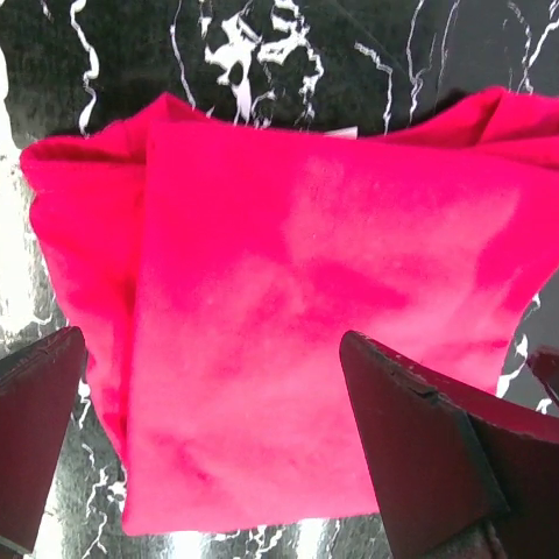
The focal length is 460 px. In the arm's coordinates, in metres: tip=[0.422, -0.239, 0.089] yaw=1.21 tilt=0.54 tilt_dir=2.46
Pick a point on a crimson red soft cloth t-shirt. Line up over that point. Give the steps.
Crimson red soft cloth t-shirt: pixel (217, 250)
Going straight down, the gripper lands at: (192, 292)
Offset right in the image ≈ 0.010 m
Offset up in the image ≈ 0.018 m
Image right, in the arm's axes = (cos(yaw), sin(yaw)) = (cos(1.21), sin(1.21)) = (0.353, 0.936)
Image up, in the arm's axes = (-sin(yaw), cos(yaw)) = (-0.936, 0.353)
Move = offset right × image right + offset up × image up = 0.010 × (0.353, 0.936) + 0.018 × (-0.936, 0.353) = (-0.013, 0.016) m
New position = tip + move = (0.422, -0.239) + (-0.013, 0.016) = (0.409, -0.223) m
Length of the move = √((-0.013)² + 0.016²) = 0.021 m
Lined up before the move (within 0.02 m)? 0.021 ≥ 0.02, so no
